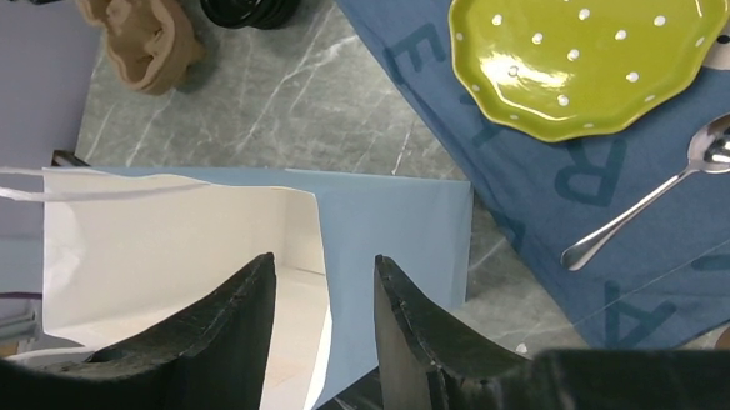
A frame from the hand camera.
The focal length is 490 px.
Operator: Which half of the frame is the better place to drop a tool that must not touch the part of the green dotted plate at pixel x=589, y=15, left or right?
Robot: left
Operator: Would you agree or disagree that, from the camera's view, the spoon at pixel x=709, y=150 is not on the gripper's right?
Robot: disagree
